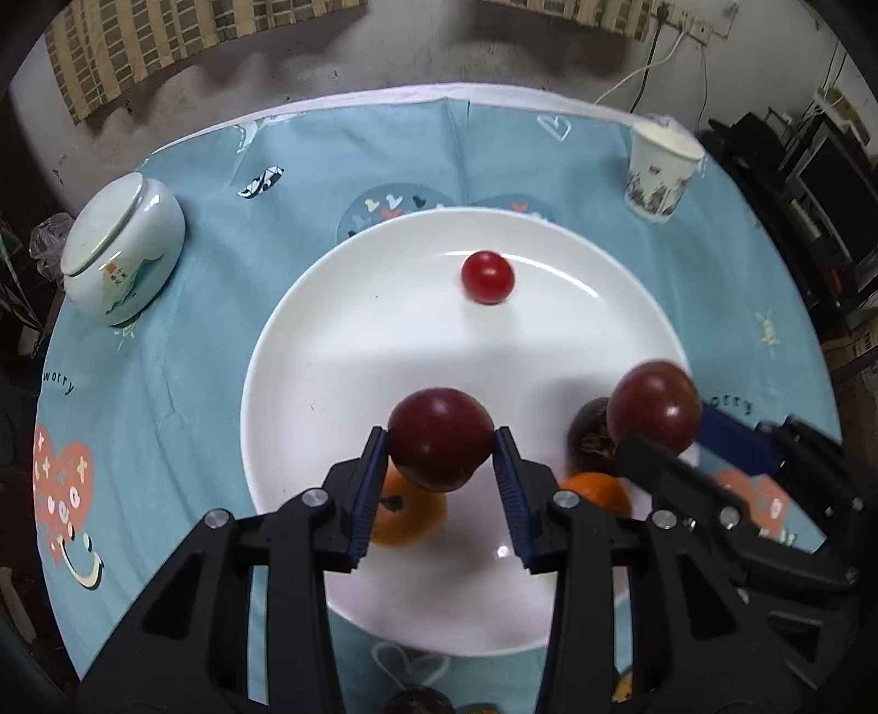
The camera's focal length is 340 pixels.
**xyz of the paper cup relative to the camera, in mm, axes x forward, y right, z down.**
(199, 189, -159)

